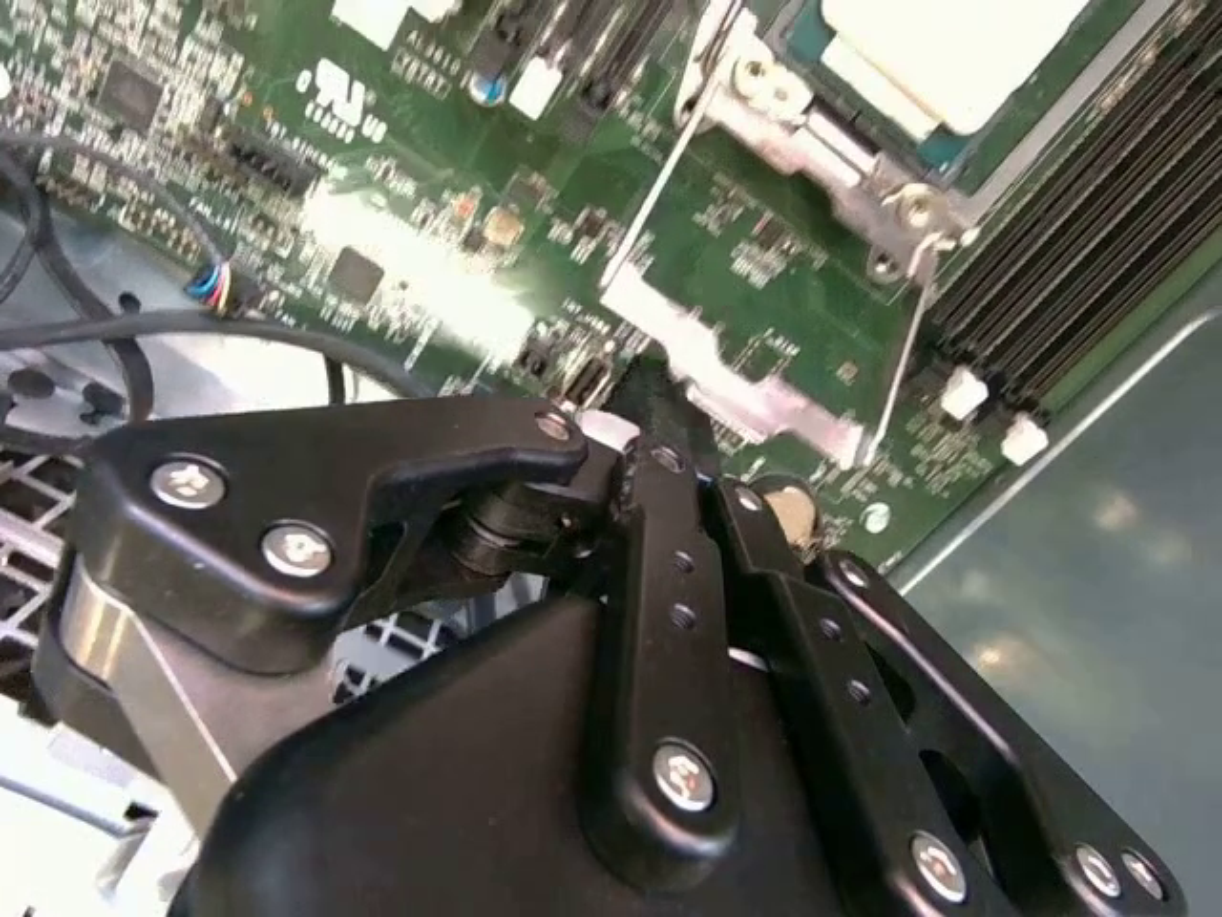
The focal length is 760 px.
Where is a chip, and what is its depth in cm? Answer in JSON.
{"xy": [354, 277], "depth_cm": 18.0}
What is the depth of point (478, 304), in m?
0.18
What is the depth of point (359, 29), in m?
0.16
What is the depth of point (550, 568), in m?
0.12
